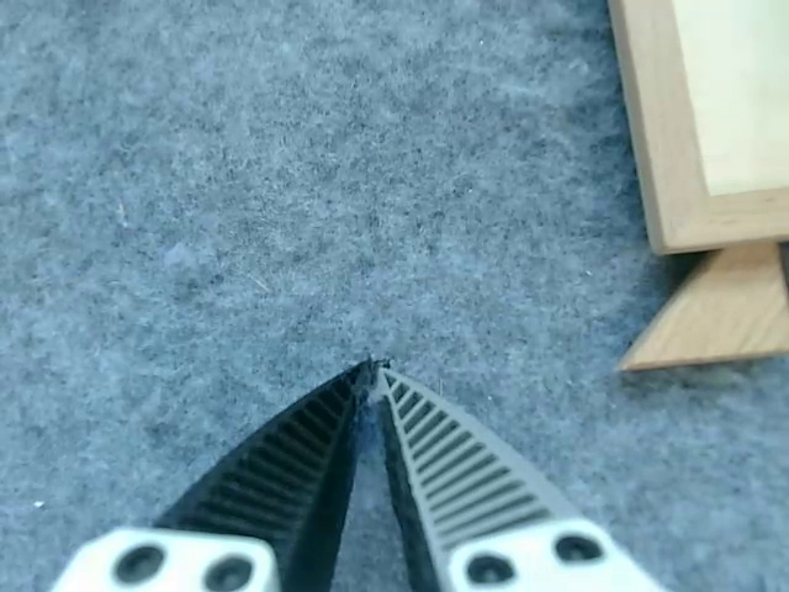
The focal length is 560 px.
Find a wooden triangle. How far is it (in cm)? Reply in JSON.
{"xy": [727, 313], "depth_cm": 11.6}
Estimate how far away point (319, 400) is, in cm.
11.3
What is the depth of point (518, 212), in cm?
13.2
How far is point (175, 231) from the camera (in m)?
0.143
